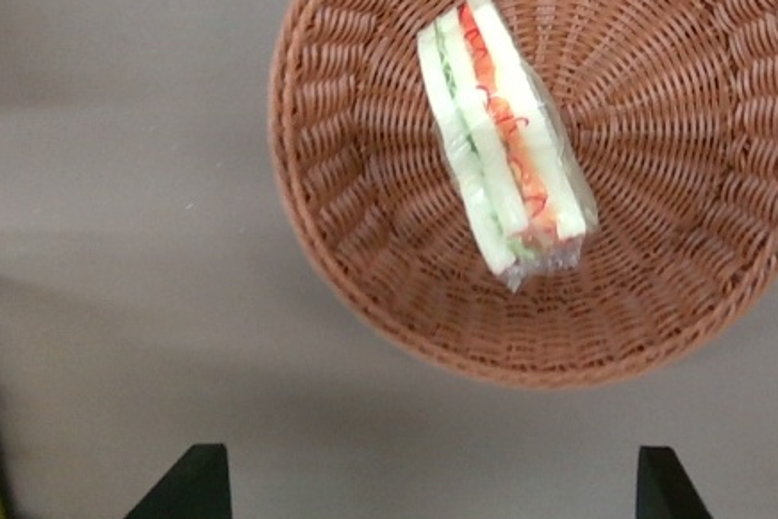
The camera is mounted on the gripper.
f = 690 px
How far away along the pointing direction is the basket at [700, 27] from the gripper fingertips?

Approximately 23.6cm.

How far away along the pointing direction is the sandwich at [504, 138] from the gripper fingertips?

Approximately 16.4cm.

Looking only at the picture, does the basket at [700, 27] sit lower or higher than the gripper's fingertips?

The basket at [700, 27] is higher in the picture.

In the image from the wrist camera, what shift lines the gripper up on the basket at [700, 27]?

About 12.8cm to the right and 12.8cm up.

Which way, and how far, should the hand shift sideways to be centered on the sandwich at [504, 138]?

Just about 1.9cm to the right.

